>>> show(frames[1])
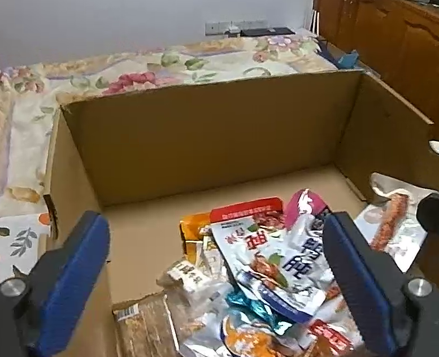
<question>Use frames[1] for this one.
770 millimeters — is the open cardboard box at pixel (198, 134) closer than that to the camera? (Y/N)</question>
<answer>Y</answer>
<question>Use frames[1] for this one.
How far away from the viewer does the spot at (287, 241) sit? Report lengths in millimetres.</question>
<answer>288 millimeters</answer>
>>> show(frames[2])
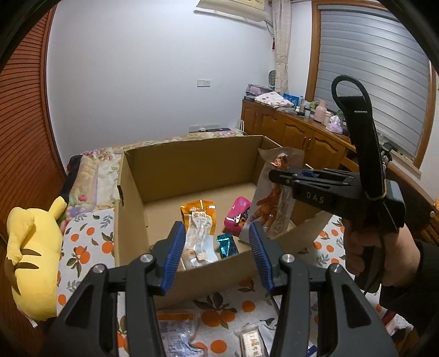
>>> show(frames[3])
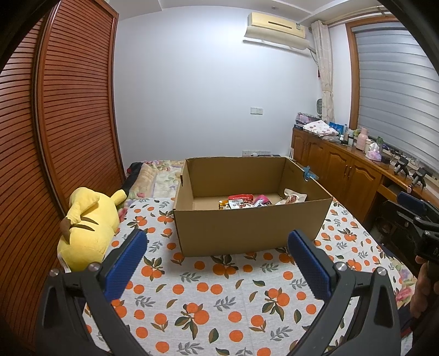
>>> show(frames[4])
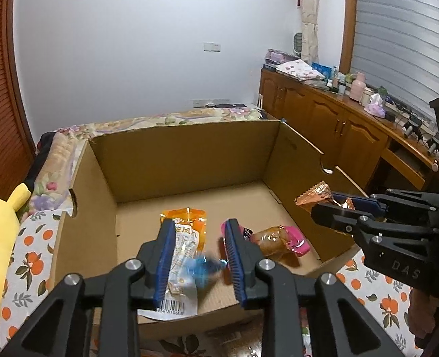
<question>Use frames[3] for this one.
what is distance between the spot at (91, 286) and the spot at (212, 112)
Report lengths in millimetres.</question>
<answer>2185 millimeters</answer>
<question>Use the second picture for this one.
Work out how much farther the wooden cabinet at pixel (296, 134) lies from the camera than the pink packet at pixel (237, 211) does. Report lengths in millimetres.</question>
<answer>1201 millimeters</answer>
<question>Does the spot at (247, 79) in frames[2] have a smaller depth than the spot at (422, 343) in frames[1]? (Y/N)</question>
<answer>N</answer>
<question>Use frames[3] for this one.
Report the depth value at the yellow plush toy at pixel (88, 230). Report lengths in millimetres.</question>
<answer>413 millimeters</answer>
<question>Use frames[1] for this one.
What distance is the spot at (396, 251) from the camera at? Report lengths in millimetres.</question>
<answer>263 millimeters</answer>
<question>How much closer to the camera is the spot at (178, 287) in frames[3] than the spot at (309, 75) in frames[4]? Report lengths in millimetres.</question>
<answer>1299 millimeters</answer>
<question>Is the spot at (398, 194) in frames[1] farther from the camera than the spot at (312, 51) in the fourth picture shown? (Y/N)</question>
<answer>N</answer>
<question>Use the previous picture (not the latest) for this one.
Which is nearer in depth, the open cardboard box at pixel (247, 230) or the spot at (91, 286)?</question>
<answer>the spot at (91, 286)</answer>
